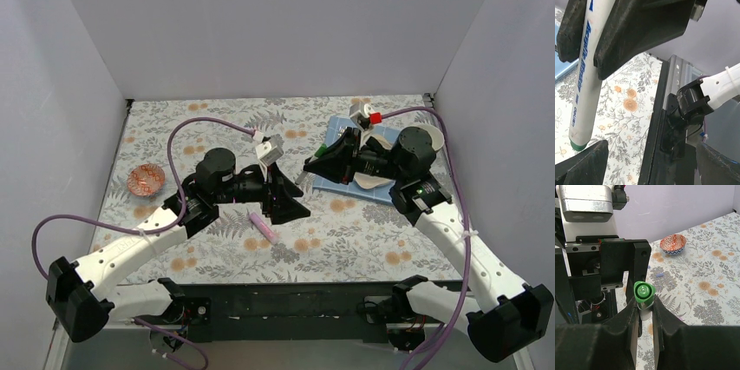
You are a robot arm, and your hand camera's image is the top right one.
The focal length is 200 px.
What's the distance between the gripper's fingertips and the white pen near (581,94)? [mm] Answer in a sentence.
It's 69 mm.
